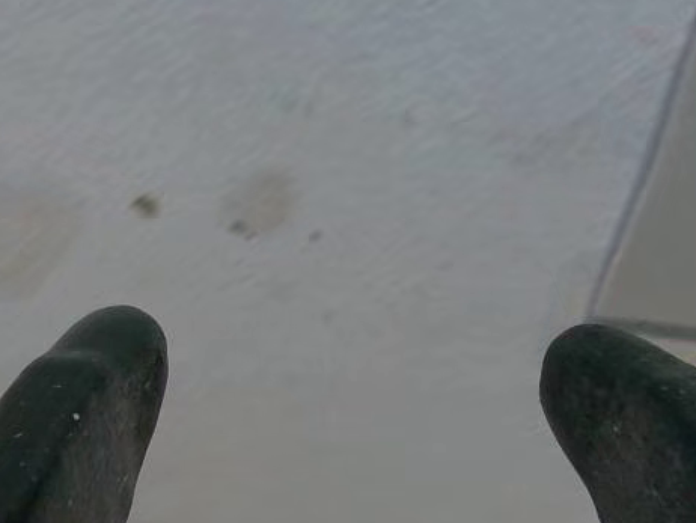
Q: Work out how far the spot at column 604, row 59 is from the spot at column 502, row 110. Give it in centimeters. Use a full sentence.
A: The real-world distance between the spot at column 604, row 59 and the spot at column 502, row 110 is approximately 4.0 cm.
Q: Depth reading at the spot at column 378, row 347 in centimeters? Use a full sentence.
A: The camera depth at the spot at column 378, row 347 is 25.0 cm.
Q: Need depth of the spot at column 262, row 160 from the camera. Give it in centimeters. Use a full sentence.
A: The distance from the camera to the spot at column 262, row 160 is 21.6 cm.
Q: How far does the spot at column 502, row 110 lie from the point of view of this shot in centimeters? Use a full sentence.
A: The spot at column 502, row 110 appears at a camera distance of 22.5 cm.
Q: Could you estimate how far the spot at column 68, row 169 is from the camera in centimeters? Use a full sentence.
A: The spot at column 68, row 169 lies at roughly 20.5 cm from the camera.
